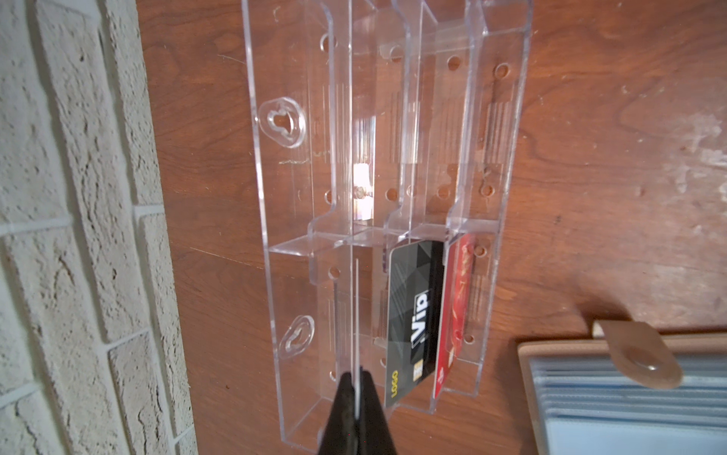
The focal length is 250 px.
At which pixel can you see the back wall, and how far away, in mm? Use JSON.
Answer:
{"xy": [78, 197], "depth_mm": 239}

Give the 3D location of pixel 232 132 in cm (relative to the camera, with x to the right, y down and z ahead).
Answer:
(-11.6, -8.9, 23.9)

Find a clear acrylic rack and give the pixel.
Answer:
(299,197)

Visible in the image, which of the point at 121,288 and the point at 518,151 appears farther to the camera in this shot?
the point at 121,288

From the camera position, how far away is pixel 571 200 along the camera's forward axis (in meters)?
0.148

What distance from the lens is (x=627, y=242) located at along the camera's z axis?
142 millimetres

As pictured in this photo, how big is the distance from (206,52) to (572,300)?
0.341m

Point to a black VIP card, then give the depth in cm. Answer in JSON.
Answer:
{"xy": [417, 307], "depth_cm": 13.5}

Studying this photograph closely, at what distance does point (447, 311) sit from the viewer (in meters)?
0.141

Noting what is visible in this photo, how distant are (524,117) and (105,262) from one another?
38.8cm

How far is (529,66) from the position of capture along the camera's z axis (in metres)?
0.141

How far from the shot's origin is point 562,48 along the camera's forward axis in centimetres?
13.5

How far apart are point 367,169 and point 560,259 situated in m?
0.135

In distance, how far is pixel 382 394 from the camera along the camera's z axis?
0.618 feet

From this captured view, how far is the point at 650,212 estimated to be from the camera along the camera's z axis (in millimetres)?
136

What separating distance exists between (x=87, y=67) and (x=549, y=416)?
0.438 meters

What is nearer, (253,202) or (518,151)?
(518,151)

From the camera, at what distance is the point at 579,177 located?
0.144 m

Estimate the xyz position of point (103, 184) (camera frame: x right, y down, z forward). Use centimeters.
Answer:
(-25.2, -4.7, 25.3)

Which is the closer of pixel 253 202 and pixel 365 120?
pixel 365 120

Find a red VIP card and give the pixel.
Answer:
(458, 300)
